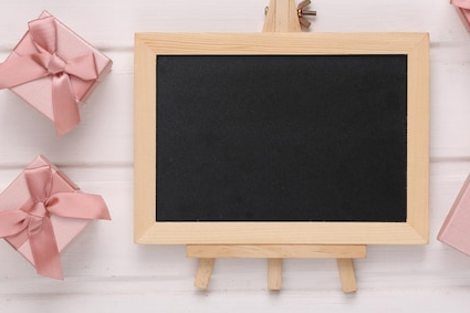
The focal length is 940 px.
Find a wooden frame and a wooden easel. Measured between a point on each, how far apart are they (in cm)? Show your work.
Wooden frame: at (284, 229), depth: about 57.6 cm
Wooden easel: at (274, 253), depth: about 57.7 cm
Difference in the image plane: about 1.6 cm
Depth difference = 57.7 - 57.6 = 0.1 cm
Straight-line distance = sqrt(difference in the image plane^2 + depth difference^2) = sqrt(1.6^2 + 0.1^2) = 1.6 cm
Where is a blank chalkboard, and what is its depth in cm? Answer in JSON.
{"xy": [281, 137], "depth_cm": 57.5}
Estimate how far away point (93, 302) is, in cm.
59.9
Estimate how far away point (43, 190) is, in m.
0.573
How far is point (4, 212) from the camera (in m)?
0.570
